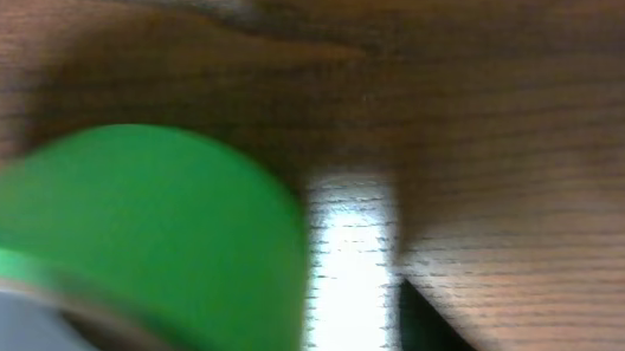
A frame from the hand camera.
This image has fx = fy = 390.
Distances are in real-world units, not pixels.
What is the direct line distance between point x=230, y=123 and point x=568, y=242? Tell me briefly. -> roughly 90 mm
Which is closer to where the photo was taken from, point x=425, y=173 or point x=381, y=342? Answer in a sentence. -> The nearer one is point x=425, y=173.
Tell me how far into the scene point x=230, y=123 sits, measured from the camera. Answer in a sentence. -> Point x=230, y=123 sits about 90 mm away.
